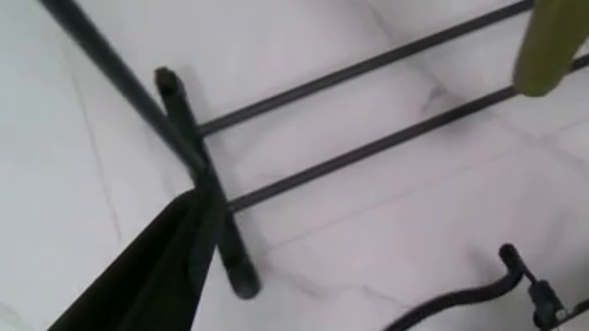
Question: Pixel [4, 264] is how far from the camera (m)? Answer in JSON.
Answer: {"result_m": 0.891}

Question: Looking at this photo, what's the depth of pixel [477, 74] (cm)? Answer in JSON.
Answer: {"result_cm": 90.4}

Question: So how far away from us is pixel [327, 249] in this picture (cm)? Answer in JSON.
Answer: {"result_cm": 82.5}

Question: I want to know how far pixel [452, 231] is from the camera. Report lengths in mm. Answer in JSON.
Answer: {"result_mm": 806}

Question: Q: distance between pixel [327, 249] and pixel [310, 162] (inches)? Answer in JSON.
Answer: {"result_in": 5.8}

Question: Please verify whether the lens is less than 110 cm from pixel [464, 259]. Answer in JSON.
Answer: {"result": true}

